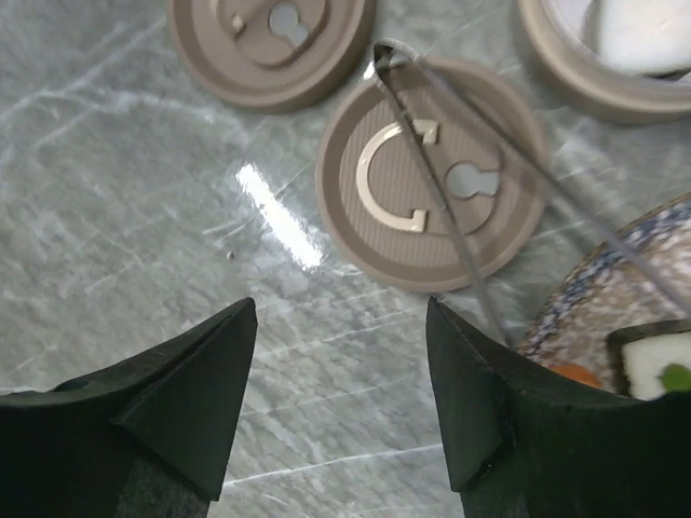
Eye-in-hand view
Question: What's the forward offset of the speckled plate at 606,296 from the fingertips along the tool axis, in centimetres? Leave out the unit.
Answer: 3.3

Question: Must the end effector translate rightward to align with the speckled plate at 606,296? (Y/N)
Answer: Y

